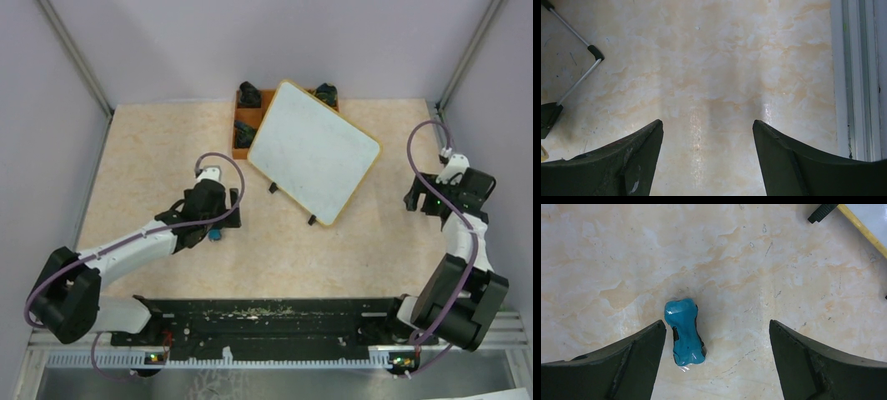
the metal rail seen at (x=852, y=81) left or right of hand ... right
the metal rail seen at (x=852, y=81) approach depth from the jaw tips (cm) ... 7.4
